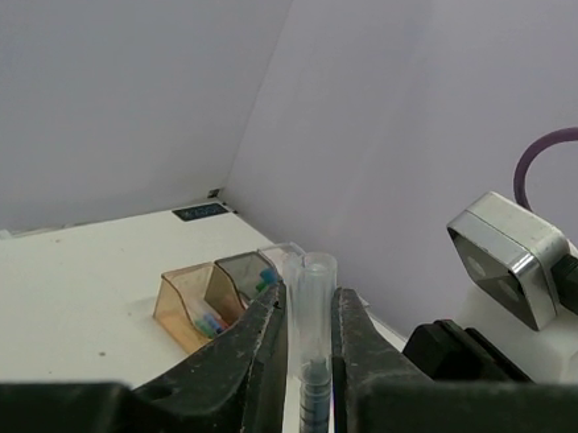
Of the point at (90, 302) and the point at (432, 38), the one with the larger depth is the point at (432, 38).
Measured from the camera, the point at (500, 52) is 0.699 m away.
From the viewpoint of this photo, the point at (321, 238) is 0.909 m away.
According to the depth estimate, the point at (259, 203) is 0.979 m from the camera.
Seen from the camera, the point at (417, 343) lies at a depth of 0.205 m.
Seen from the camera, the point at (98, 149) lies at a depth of 0.746 m.
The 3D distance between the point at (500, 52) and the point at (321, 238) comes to 0.411 m.
